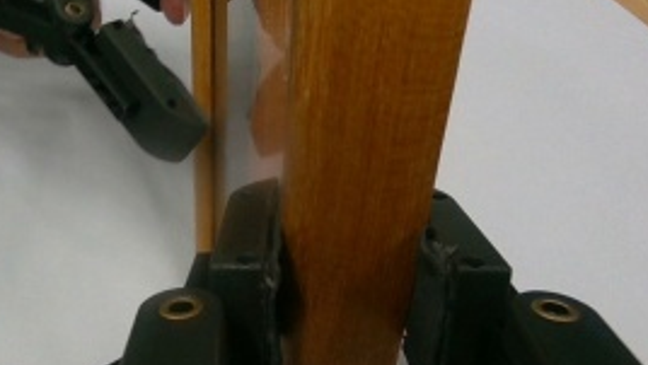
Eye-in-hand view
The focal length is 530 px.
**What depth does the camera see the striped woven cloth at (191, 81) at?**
This image doesn't seem to have a striped woven cloth in it.

**At what distance from the camera does the wooden rail at (366, 95) appear?**
0.069 m.

